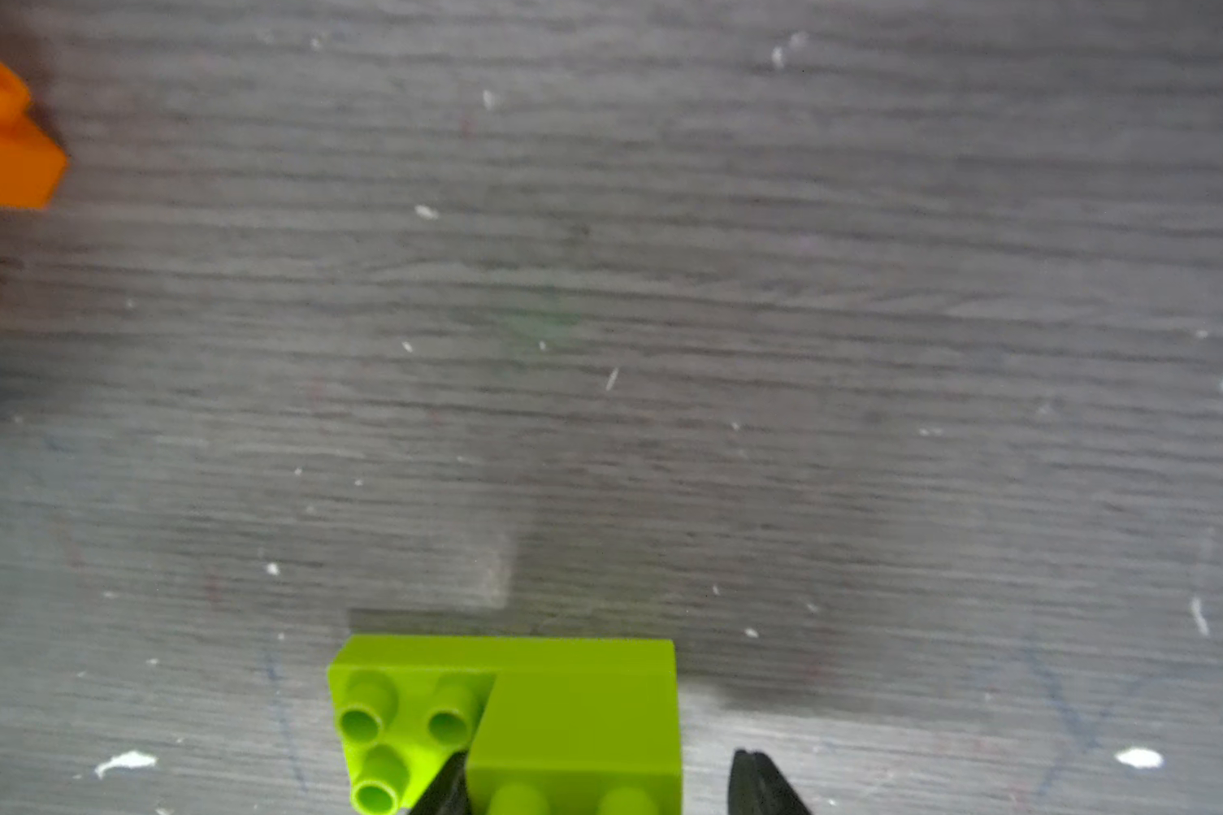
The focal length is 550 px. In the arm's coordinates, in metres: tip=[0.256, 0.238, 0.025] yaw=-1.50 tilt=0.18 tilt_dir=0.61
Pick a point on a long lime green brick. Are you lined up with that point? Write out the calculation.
Long lime green brick: at (557, 711)
Going straight down, the gripper lands at: (630, 776)
Offset right in the picture ≈ -0.011 m
Offset up in the picture ≈ 0.017 m
Picture right, in the arm's axes = (cos(yaw), sin(yaw)) = (cos(-1.50), sin(-1.50)) = (0.071, -0.997)
Picture up, in the arm's axes = (-sin(yaw), cos(yaw)) = (0.997, 0.071)
Move = offset right × picture right + offset up × picture up = -0.011 × (0.071, -0.997) + 0.017 × (0.997, 0.071) = (0.016, 0.012) m
New position = tip + move = (0.256, 0.238) + (0.016, 0.012) = (0.272, 0.250) m
Length of the move = √(0.016² + 0.012²) = 0.02000 m
Lined up (within 0.02 m)? 0.02000 ≥ 0.02, so no
